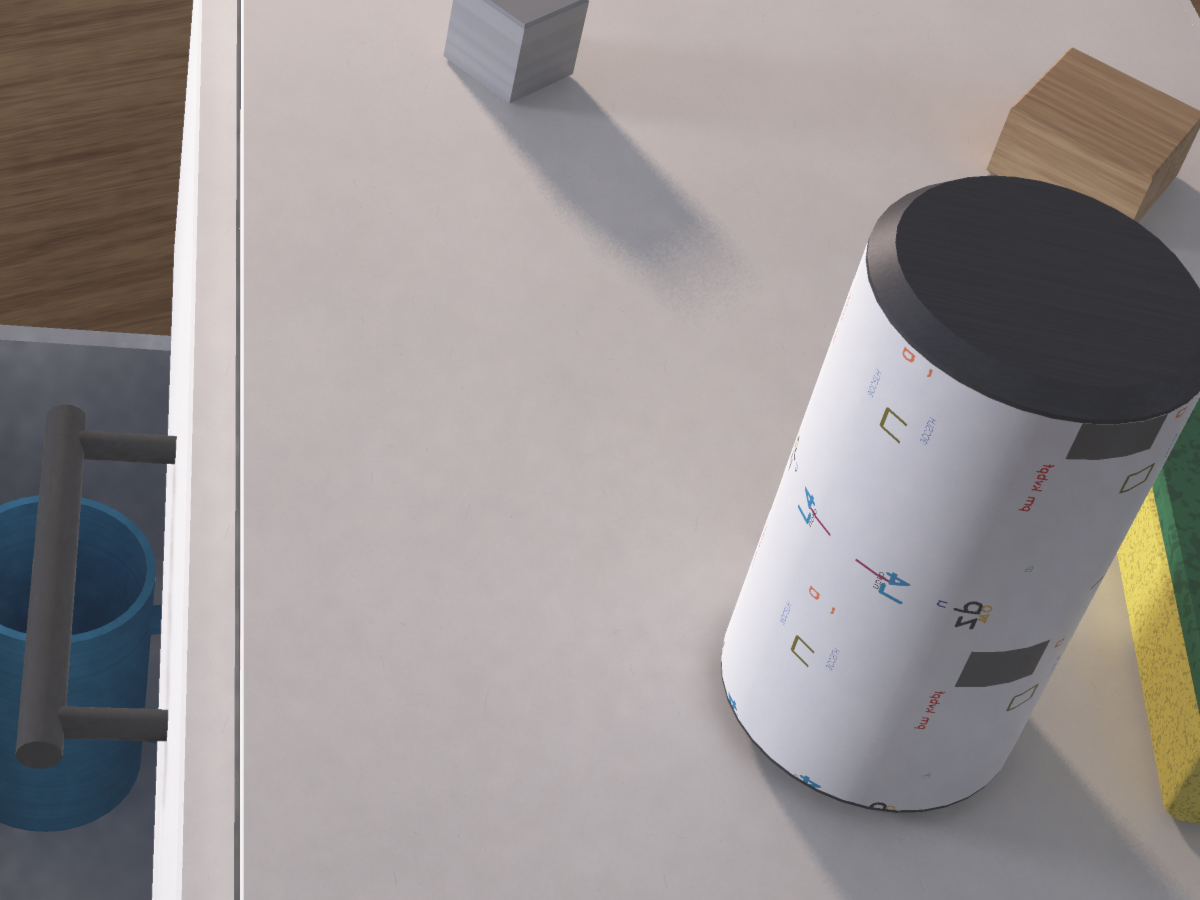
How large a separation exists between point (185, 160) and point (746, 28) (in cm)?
18.0

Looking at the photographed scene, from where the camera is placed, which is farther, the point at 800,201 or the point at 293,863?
the point at 800,201

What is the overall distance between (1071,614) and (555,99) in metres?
0.257

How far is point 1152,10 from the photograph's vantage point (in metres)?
0.714

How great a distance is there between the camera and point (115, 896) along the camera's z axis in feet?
2.465

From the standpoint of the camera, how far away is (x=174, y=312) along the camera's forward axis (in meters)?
0.709

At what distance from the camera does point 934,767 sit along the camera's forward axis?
0.437 m

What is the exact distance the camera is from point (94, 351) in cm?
78.2

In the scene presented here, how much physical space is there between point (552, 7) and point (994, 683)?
0.848 feet

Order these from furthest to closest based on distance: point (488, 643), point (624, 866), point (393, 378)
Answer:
point (393, 378), point (488, 643), point (624, 866)

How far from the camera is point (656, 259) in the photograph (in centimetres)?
56.9

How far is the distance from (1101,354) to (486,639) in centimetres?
15.3

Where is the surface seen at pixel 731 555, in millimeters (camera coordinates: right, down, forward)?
(30, 24, 496)

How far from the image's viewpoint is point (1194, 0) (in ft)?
10.734

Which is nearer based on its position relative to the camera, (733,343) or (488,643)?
(488,643)

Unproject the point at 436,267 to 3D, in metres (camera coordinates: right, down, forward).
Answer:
(-0.041, -0.046, 0.549)

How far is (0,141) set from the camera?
115.4 cm
